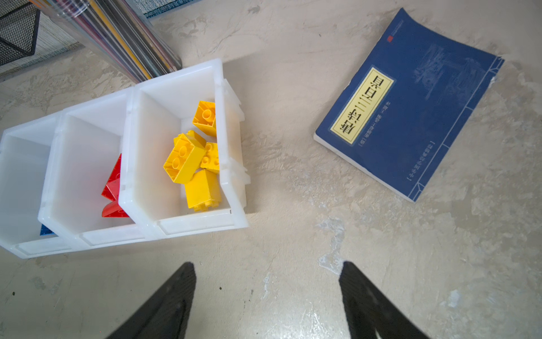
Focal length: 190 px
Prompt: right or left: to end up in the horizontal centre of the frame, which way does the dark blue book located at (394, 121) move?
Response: left

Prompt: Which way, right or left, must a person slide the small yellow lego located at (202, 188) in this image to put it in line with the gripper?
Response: right

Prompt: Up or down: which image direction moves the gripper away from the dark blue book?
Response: down

